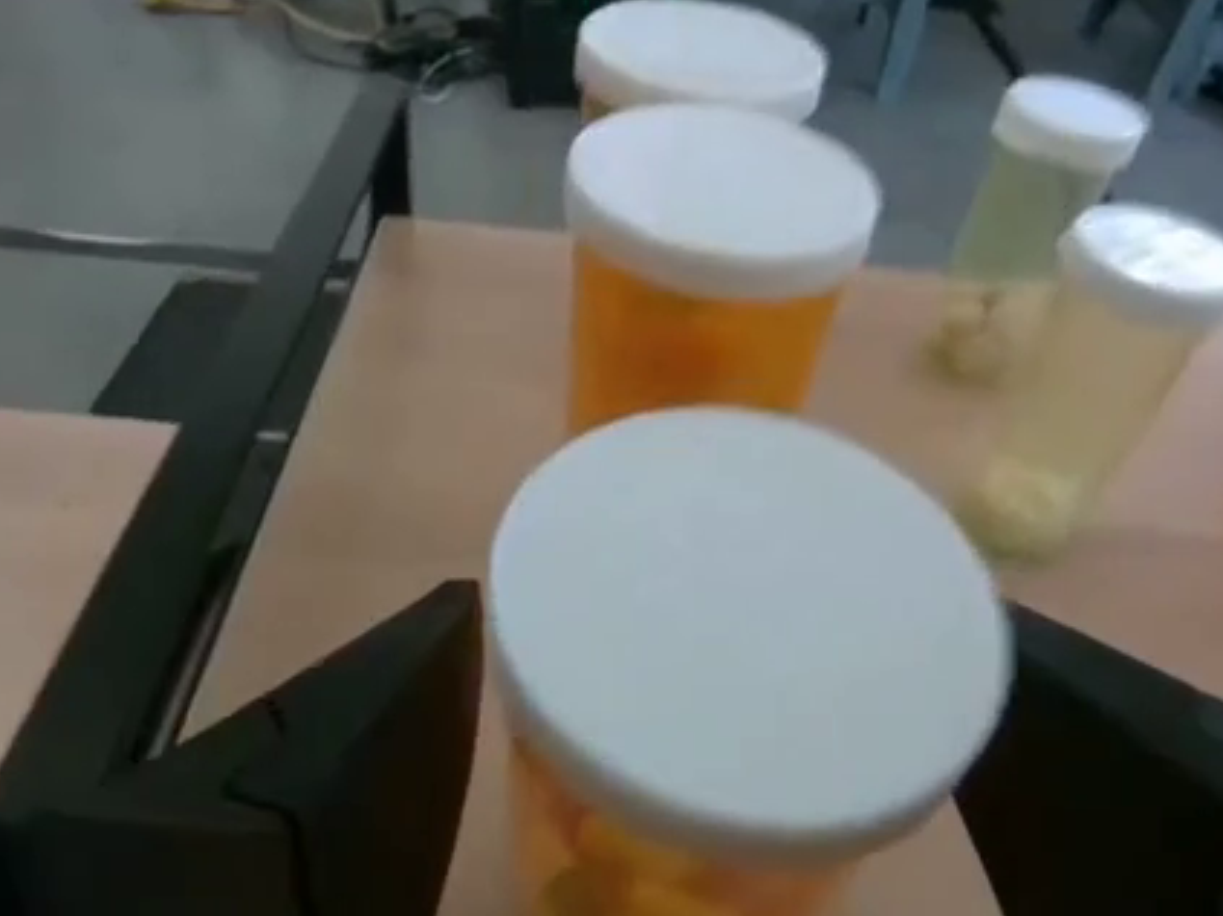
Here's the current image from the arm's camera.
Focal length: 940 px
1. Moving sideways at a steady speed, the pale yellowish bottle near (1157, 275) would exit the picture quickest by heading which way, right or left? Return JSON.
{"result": "right"}
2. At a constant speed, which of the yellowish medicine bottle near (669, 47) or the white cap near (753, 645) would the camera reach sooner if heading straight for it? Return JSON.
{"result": "the white cap"}
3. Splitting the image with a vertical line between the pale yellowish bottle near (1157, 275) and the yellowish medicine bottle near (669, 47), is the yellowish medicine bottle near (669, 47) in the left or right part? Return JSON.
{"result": "left"}
